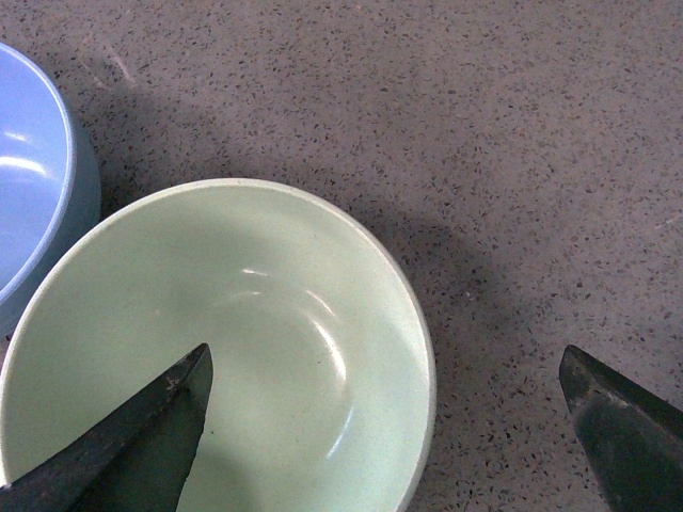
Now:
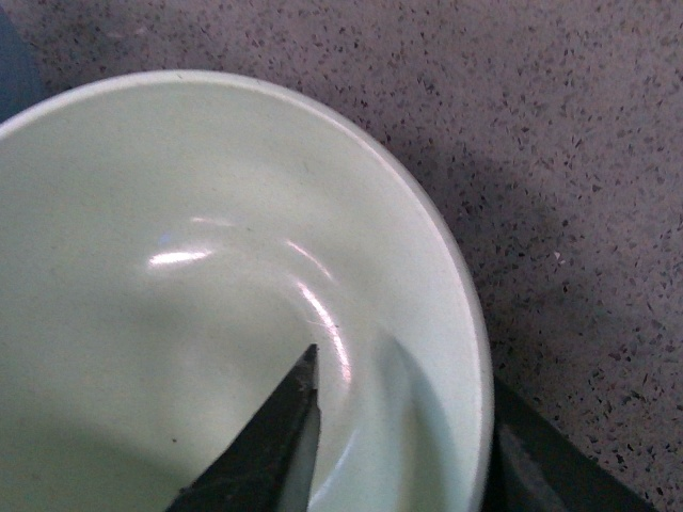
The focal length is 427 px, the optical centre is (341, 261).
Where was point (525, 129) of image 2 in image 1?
[447, 203]
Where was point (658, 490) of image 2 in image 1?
[532, 455]
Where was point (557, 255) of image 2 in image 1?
[468, 294]
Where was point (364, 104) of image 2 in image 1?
[332, 182]
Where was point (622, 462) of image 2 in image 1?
[509, 437]
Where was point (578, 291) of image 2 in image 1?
[482, 319]
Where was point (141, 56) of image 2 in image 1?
[162, 139]
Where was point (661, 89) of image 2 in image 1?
[538, 177]
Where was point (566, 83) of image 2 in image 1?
[475, 171]
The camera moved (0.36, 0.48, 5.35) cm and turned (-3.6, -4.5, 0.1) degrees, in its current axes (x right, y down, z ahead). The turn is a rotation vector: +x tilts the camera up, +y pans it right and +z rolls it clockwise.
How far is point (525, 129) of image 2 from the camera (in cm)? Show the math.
Match in image 1: (447, 203)
Lens distortion: small
With the camera's turn undone = (447, 203) rotated by (3.6, 4.5, -0.1) degrees = (485, 173)
Disparity in y = 173 - 129 = 44 px
Pixels from centre = 173 - 261 = -88 px
Depth = (focal length * move down - pixels from centre * move ahead) / disparity = (427 * 0.48 - (-88) * 5.35) / 44 = (204.96 - (-470.8)) / 44 = 675.76 / 44 = 15.4 cm
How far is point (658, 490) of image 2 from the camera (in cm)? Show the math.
Match in image 1: (532, 455)
Lens distortion: small
With the camera's turn undone = (532, 455) rotated by (3.6, 4.5, -0.1) degrees = (568, 430)
Disparity in x = 568 - 658 = -90 px
Pixels from centre = 568 - 341 = 227 px
Depth = (focal length * move right - pixels from centre * move ahead) / disparity = (427 * 0.36 - 227 * 5.35) / (-90) = (153.72 - 1214.45) / (-90) = -1060.73 / (-90) = 11.8 cm
